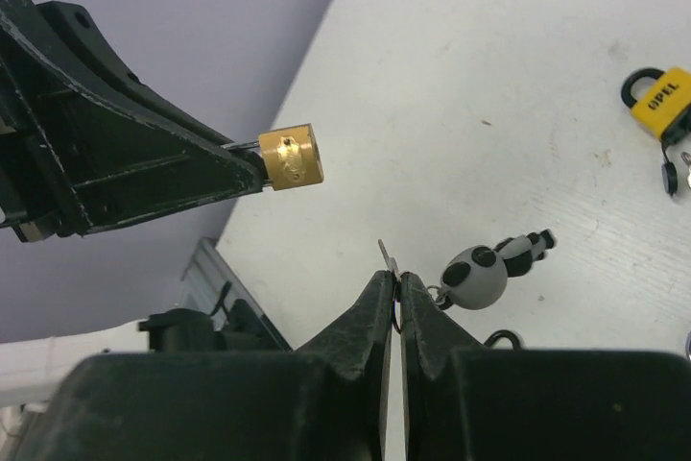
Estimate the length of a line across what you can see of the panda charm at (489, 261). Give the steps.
Physical size ≈ 2.0 cm
Edge pixels: (475, 246), (507, 282)
Size in the image = √((507 - 475)² + (282 - 246)²) = 48 px
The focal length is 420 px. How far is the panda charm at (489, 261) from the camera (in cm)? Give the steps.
Depth = focal length · physical size / size in the image = 420 · 2.0 / 48 = 17.5 cm
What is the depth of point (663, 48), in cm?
33.2
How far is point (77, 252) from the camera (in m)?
0.621
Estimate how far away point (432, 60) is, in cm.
49.1
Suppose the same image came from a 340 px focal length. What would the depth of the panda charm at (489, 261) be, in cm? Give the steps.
Depth = focal length · physical size / size in the image = 340 · 2.0 / 48 = 14.2 cm
